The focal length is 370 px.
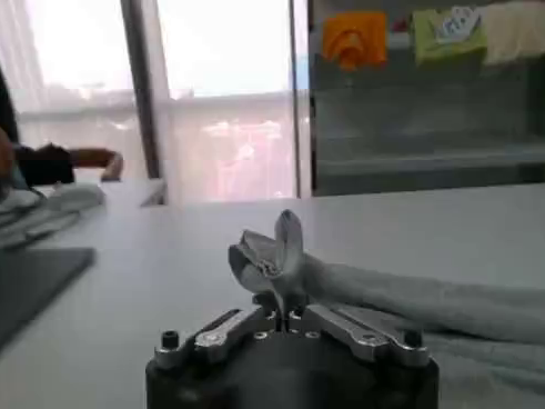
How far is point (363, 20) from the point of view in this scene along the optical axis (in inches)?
40.98

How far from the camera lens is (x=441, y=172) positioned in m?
1.497

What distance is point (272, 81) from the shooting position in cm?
163.3

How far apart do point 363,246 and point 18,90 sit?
1894 mm

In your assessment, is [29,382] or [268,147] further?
[268,147]

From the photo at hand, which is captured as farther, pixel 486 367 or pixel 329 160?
pixel 329 160

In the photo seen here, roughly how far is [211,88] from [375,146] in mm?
789

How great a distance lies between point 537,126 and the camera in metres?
1.471

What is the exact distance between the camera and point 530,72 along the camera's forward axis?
4.716 feet

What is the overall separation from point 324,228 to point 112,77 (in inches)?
60.99

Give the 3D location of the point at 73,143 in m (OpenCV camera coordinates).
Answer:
(-0.976, -0.297, 1.753)

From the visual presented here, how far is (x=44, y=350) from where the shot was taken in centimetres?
28.3

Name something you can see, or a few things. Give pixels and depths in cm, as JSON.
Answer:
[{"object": "grey shirt", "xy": [434, 306], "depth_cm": 29.6}]

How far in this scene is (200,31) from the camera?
62.80 inches

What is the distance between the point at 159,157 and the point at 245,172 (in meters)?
0.428

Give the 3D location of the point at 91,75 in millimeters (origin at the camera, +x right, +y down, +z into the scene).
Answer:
(-838, -598, 1659)

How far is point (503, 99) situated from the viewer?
146.6 centimetres

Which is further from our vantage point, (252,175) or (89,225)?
(252,175)
